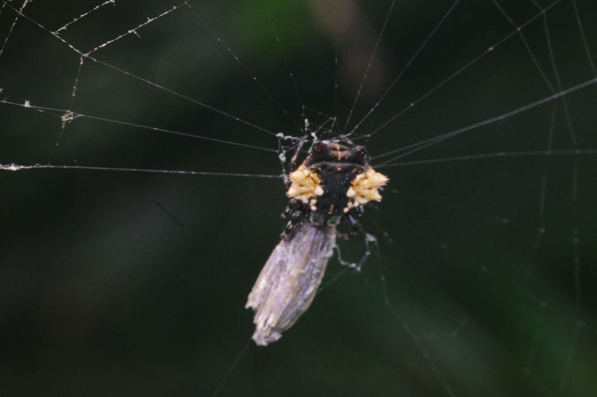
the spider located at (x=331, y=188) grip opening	0.4 in.
